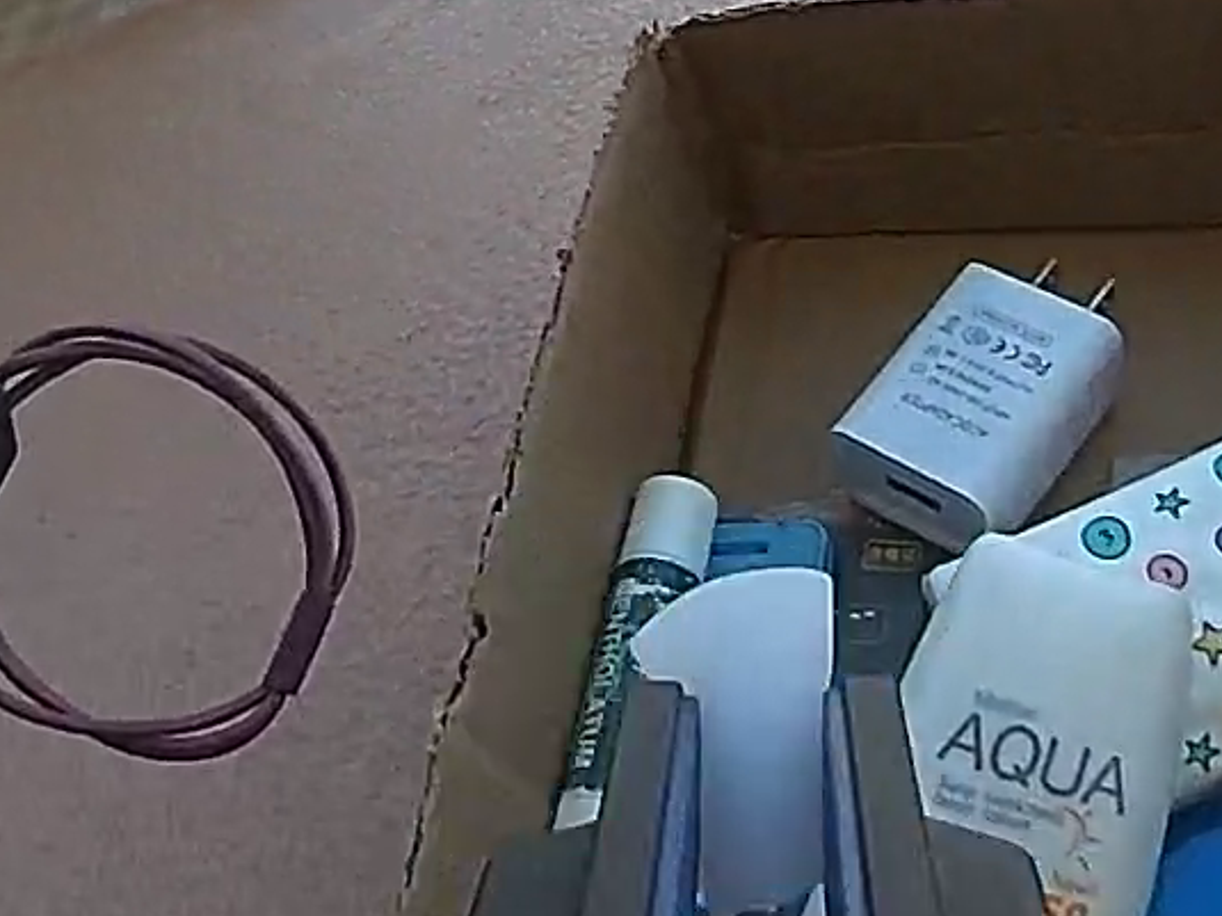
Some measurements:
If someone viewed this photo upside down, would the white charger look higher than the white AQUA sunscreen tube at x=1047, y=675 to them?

No.

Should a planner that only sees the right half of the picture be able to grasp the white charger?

Yes.

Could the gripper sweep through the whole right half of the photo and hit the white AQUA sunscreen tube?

Yes.

